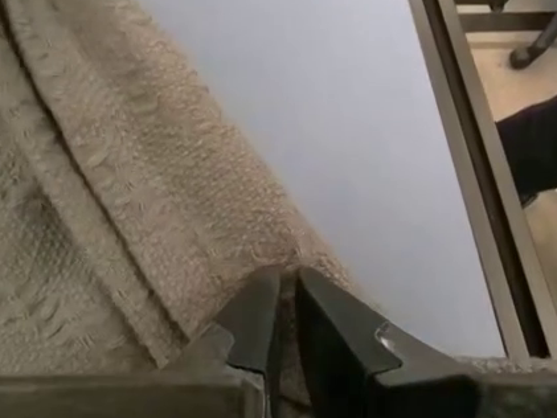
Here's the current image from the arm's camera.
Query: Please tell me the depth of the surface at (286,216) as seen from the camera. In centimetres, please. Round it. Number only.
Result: 11
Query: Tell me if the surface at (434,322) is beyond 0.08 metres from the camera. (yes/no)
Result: Yes
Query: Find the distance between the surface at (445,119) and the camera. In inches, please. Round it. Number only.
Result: 5
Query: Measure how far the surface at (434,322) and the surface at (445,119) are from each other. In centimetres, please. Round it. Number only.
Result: 6
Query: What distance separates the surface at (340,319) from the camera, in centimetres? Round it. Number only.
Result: 8
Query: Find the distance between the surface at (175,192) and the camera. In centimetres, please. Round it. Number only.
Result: 10
